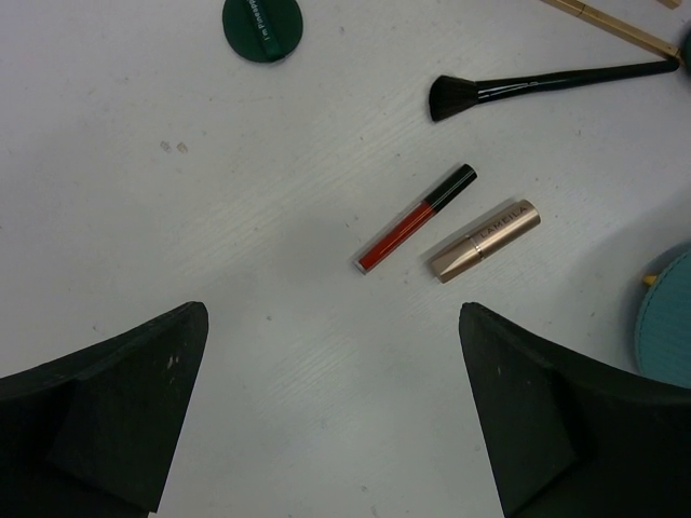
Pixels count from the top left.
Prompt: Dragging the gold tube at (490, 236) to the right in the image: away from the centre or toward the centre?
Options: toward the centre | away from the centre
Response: away from the centre

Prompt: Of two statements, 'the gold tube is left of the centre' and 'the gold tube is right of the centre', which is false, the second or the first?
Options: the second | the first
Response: the first

